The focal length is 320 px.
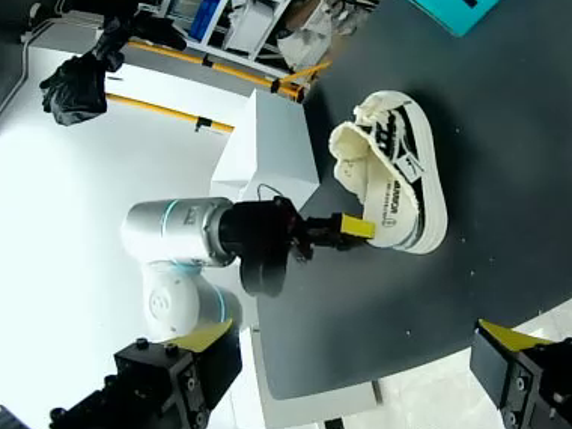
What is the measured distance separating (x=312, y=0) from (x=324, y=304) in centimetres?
250.5

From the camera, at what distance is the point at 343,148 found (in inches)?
15.77

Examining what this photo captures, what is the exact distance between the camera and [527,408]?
5.3cm

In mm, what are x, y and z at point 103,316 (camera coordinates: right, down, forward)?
(-945, 488, 1340)

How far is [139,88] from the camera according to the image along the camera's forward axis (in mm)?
2010

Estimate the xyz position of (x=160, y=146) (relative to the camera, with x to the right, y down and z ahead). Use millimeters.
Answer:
(-827, -424, 1907)

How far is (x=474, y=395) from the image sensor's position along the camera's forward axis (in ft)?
2.90

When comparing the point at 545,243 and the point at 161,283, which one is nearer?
the point at 545,243

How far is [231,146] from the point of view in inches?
35.02

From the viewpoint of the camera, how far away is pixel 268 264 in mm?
367

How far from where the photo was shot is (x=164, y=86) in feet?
6.95

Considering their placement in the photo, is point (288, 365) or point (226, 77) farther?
point (226, 77)

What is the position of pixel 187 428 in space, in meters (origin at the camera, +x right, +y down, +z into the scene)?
(-0.033, 0.062, 0.076)

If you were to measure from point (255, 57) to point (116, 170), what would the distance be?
1499mm

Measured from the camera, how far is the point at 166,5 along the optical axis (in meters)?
1.89

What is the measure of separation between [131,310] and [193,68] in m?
1.83

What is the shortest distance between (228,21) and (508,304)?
110.41 inches

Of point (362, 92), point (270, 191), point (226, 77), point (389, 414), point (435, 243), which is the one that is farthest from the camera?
point (226, 77)

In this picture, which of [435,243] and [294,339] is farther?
[294,339]

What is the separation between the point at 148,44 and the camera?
74.26 inches

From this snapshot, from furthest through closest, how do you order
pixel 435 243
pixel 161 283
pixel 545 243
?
1. pixel 161 283
2. pixel 435 243
3. pixel 545 243

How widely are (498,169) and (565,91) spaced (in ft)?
0.41

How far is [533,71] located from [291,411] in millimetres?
1356
